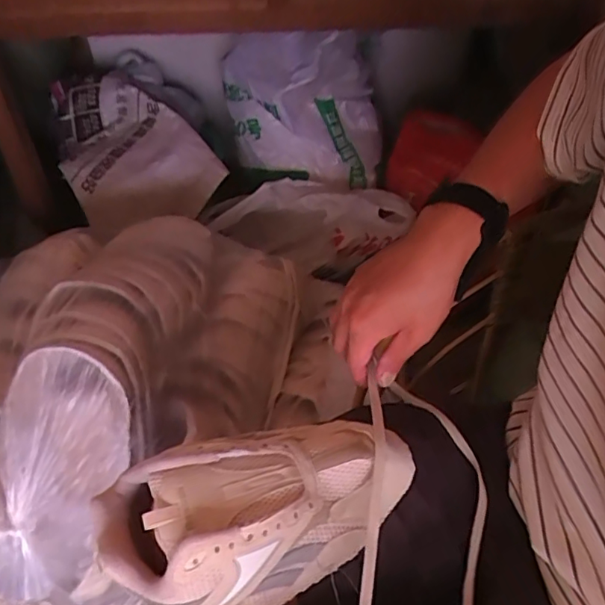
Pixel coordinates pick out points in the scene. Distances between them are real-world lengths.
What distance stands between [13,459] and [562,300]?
55.0cm

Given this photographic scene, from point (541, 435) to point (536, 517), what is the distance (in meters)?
0.058

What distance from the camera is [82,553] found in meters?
0.543

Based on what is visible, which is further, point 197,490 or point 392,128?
point 392,128

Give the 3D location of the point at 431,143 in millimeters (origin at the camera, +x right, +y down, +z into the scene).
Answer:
(264, -327, 1116)

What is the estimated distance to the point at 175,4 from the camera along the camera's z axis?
613 millimetres

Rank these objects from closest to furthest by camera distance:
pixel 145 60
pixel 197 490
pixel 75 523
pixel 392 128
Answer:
pixel 197 490, pixel 75 523, pixel 392 128, pixel 145 60

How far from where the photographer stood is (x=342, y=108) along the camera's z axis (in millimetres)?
1091

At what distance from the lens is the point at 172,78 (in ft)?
4.602

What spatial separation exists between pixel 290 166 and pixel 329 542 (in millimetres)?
914

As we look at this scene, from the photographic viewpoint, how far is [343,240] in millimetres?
1077

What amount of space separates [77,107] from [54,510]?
102.1cm

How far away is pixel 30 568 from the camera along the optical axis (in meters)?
0.589

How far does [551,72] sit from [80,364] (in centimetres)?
51.9

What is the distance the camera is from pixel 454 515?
1.443 ft

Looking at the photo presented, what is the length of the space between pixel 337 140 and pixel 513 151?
2.346ft

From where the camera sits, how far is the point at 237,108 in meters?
1.154

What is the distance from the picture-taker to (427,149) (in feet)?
3.683

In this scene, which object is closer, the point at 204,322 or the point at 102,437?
the point at 102,437

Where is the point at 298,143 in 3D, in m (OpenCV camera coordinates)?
(-0.009, -0.338, 1.153)

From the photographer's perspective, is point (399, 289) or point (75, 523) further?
point (75, 523)

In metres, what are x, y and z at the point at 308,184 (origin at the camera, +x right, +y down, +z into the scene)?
(0.013, -0.245, 1.127)

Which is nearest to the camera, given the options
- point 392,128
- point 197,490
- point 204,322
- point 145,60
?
point 197,490
